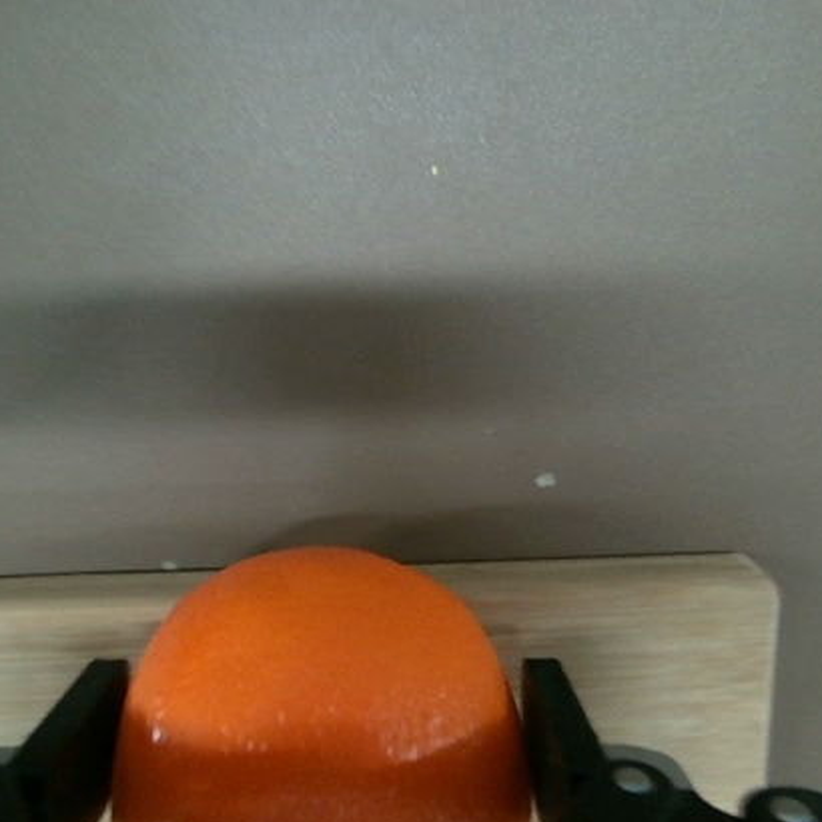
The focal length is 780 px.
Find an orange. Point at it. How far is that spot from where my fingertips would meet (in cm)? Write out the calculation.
Where the fingertips would meet: pixel (326, 685), depth ≈ 16.4 cm
Orange: pixel (321, 708), depth ≈ 11.9 cm
Forward = object depth − fingertip depth = 11.9 − 16.4 = -4.5 cm
Right of the fingertips ≈ 0.2 cm
Down from the fingertips ≈ -1.3 cm
Total distance = √(forward² + right² + down²) = √((-4.5)² + 0.2² + (-1.3)²) = 4.7 cm
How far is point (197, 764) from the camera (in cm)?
11.7
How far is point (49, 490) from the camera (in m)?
0.174
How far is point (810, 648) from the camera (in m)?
0.185
